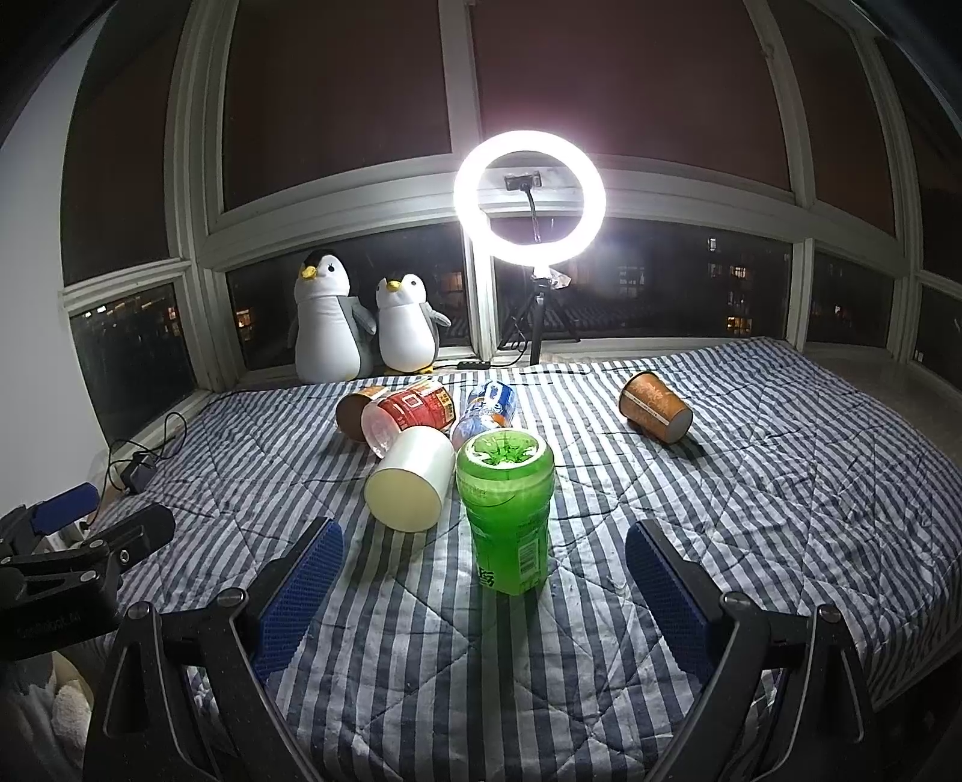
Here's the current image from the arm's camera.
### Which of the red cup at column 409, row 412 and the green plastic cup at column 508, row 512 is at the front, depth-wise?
The green plastic cup, it seems.

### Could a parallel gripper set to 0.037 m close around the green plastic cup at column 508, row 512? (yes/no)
No

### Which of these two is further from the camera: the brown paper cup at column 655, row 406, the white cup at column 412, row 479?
the brown paper cup

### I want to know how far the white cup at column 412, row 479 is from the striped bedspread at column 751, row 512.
Roughly 0.344 m.

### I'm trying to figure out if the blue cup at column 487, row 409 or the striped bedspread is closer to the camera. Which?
Should be the striped bedspread.

